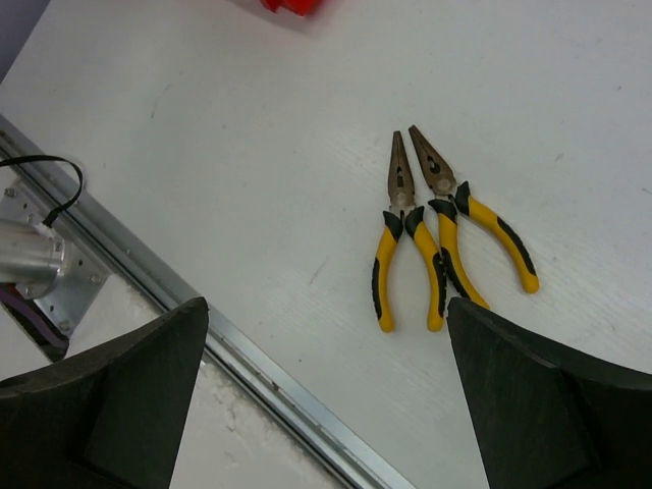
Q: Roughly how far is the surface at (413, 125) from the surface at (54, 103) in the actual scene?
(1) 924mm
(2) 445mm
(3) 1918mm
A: 2
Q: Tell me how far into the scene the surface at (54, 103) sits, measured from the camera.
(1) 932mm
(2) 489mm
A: 2
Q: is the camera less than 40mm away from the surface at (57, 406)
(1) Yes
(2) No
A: 2
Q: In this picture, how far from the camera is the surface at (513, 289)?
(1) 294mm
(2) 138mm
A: 1
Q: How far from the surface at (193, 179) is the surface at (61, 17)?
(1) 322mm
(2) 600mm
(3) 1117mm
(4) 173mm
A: 1
